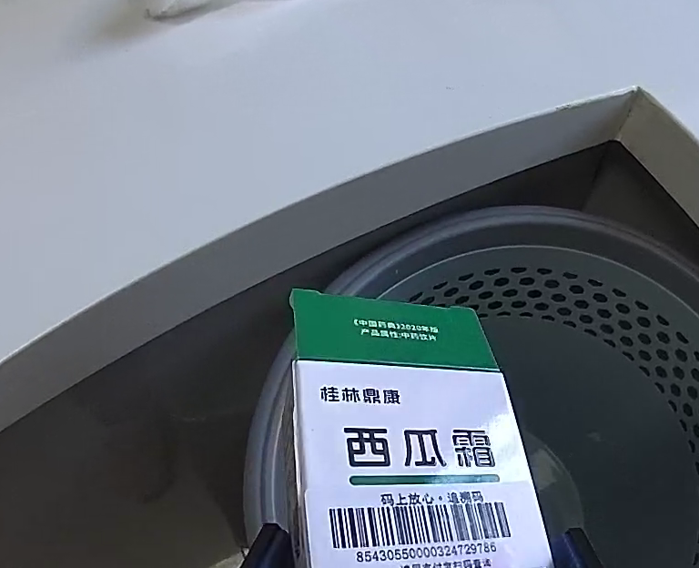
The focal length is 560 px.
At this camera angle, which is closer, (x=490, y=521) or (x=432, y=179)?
(x=490, y=521)

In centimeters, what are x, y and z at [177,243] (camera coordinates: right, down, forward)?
(-5.9, -1.5, 18.6)

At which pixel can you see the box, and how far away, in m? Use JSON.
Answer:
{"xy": [424, 543], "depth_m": 0.095}

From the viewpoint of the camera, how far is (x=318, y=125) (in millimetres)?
214

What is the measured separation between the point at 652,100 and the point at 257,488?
0.809 ft

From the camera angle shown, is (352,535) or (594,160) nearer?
(352,535)

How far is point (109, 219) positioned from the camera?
0.20 metres

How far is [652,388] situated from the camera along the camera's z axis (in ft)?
1.00

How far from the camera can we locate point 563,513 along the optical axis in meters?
0.42

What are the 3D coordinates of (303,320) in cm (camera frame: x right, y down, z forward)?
(-1.1, 0.8, 12.8)

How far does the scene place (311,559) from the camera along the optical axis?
89 millimetres

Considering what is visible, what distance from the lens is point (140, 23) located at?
0.27 metres

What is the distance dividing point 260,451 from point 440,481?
125 mm

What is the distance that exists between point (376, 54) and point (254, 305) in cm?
12.7

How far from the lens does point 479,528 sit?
0.324 ft

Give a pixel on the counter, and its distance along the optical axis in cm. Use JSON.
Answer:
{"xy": [60, 152], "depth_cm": 21.9}

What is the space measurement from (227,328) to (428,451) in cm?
16.9

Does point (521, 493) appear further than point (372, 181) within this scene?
No

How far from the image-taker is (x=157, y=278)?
18.5cm
